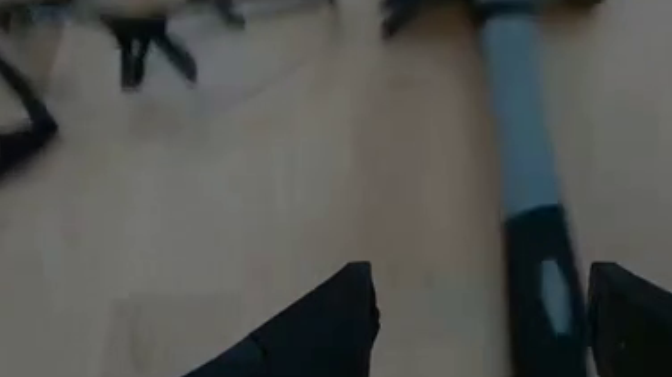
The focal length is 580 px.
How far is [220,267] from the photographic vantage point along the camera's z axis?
0.708 ft

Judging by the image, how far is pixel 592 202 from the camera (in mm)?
214

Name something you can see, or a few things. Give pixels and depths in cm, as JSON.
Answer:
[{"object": "hammer", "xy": [520, 129], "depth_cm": 21.4}]

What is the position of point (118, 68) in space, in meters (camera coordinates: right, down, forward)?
(-0.092, -0.051, 0.265)

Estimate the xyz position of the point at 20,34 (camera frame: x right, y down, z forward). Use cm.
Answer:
(-13.8, -6.8, 27.8)

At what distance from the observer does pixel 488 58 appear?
236 millimetres

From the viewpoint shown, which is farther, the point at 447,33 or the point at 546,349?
the point at 447,33

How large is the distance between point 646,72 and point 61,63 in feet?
0.839

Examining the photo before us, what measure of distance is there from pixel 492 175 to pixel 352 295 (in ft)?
0.484

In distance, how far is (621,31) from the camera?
255 millimetres

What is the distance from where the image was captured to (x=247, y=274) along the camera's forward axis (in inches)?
8.42

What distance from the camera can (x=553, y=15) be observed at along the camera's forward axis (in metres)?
0.263

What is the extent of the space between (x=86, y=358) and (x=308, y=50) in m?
0.147

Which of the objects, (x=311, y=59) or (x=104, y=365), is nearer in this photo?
(x=104, y=365)

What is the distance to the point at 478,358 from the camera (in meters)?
0.191

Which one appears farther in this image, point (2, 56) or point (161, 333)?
point (2, 56)

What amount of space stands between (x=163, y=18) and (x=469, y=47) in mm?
126

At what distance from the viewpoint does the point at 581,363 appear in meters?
0.171
